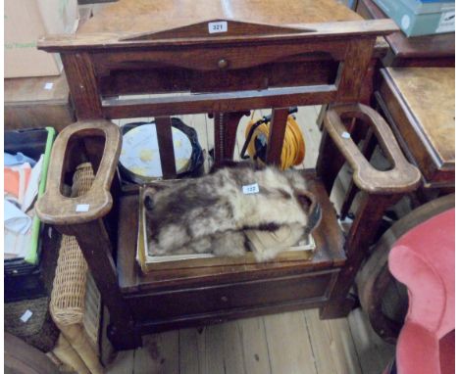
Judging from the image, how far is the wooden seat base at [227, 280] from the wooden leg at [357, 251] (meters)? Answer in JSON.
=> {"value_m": 0.35}
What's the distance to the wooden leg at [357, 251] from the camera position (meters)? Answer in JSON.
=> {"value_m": 1.55}
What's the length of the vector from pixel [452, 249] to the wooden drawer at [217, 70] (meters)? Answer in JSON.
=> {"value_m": 0.65}
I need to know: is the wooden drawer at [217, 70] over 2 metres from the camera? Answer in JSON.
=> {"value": false}
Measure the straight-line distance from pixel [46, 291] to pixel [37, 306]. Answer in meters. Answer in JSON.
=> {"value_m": 0.04}
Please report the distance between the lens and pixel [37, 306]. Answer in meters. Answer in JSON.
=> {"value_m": 1.44}
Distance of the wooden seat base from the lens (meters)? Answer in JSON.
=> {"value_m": 1.55}
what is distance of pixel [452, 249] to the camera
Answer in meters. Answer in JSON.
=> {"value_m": 1.20}
